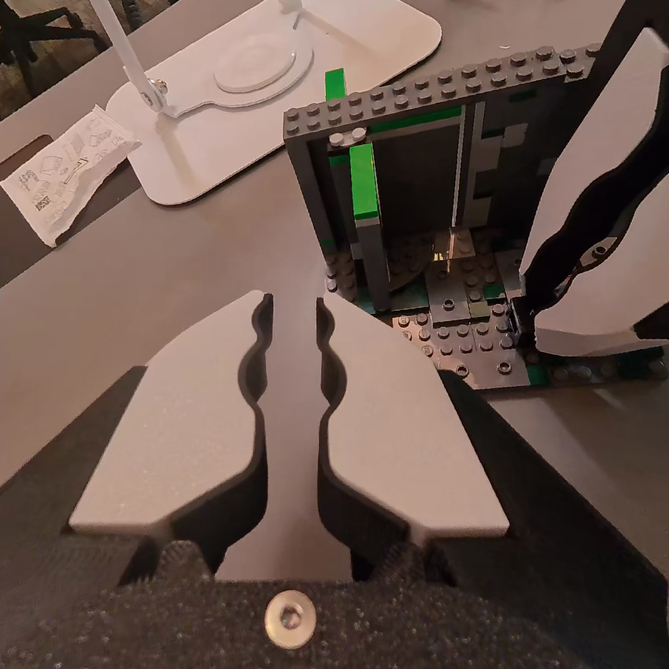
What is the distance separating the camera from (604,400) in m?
0.172

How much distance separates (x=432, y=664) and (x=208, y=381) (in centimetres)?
6.1

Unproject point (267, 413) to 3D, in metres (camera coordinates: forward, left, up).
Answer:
(0.193, 0.032, -0.036)

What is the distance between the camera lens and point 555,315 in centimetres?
14.6

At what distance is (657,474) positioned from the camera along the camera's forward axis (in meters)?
0.159

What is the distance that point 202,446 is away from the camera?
7.4 centimetres

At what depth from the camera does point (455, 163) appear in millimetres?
175

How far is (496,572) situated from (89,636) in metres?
0.051

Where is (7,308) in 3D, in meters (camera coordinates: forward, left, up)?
(0.252, 0.211, 0.017)

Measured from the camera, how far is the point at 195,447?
0.073m

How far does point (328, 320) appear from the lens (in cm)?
11.3

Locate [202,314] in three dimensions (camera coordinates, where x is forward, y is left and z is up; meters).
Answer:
(0.224, 0.073, 0.011)

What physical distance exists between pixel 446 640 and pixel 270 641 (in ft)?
0.065

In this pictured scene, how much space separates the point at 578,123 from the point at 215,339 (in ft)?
0.425

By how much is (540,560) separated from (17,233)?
0.354 metres

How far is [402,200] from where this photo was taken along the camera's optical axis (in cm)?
19.1

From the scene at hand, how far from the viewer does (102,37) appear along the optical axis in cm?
183.3
